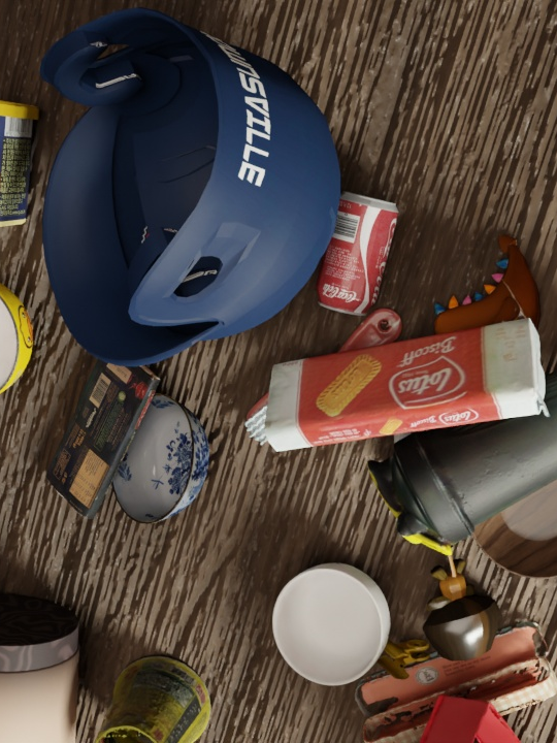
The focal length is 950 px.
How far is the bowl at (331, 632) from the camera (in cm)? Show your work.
Edge pixels: (331, 563), (331, 686)
True size ≈ 11.1 cm
Apparent size = 686 - 563 = 123 px
Depth = focal length * true size / apparent size = 950 * 11.1 / 123 = 85.7 cm
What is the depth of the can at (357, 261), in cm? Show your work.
Edge pixels: (372, 197), (340, 312)
True size ≈ 10.1 cm
Apparent size = sqrt((372 - 340)^2 + (312 - 197)^2) = 119 px
Depth = focal length * true size / apparent size = 950 * 10.1 / 119 = 80.6 cm
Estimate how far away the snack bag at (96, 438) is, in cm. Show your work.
Edge pixels: (146, 366), (76, 509)
True size ≈ 14.5 cm
Apparent size = sqrt((146 - 76)^2 + (509 - 366)^2) = 159 px
Depth = focal length * true size / apparent size = 950 * 14.5 / 159 = 86.6 cm
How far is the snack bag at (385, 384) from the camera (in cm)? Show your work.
Edge pixels: (265, 406), (542, 364)
True size ≈ 22.4 cm
Apparent size = sqrt((542 - 265)^2 + (406 - 364)^2) = 280 px
Depth = focal length * true size / apparent size = 950 * 22.4 / 280 = 76.0 cm
